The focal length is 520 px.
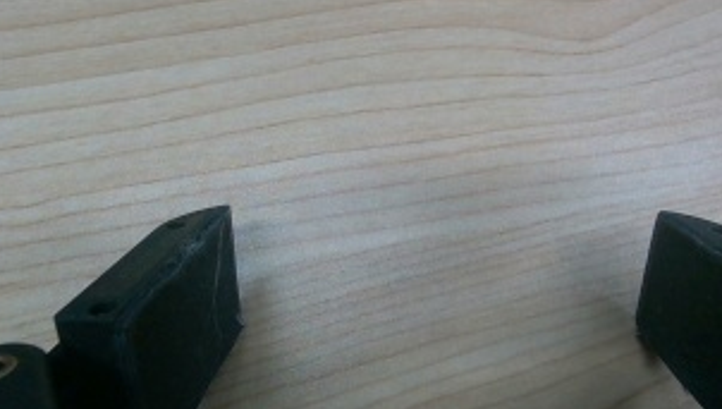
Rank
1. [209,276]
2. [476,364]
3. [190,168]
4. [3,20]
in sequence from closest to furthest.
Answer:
[209,276] < [476,364] < [190,168] < [3,20]

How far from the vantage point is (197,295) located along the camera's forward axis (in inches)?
3.14

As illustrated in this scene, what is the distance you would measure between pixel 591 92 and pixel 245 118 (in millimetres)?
87

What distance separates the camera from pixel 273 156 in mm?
126

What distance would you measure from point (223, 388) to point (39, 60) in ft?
0.332

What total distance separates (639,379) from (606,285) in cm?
2.0

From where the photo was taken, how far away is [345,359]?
0.106 metres

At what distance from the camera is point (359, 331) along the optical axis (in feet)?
0.357

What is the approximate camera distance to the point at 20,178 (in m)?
0.128

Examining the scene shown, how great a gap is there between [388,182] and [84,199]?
7.1 centimetres

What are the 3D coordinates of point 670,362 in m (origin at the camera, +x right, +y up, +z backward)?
(0.053, -0.027, -0.085)

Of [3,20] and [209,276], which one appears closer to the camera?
[209,276]

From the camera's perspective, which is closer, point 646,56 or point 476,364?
point 476,364

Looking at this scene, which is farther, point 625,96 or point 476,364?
point 625,96

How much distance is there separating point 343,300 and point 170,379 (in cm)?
4.6

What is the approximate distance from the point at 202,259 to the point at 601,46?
0.114 metres

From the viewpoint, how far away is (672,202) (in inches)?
4.59

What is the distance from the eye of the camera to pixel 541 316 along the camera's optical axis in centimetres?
10.8

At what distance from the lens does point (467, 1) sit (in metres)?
0.144

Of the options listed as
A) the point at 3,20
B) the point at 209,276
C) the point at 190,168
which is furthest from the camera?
the point at 3,20

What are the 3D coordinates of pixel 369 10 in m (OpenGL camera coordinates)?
(0.002, 0.053, -0.144)

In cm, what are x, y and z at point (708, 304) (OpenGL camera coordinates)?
(5.3, -1.5, -7.5)

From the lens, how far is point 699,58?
131mm
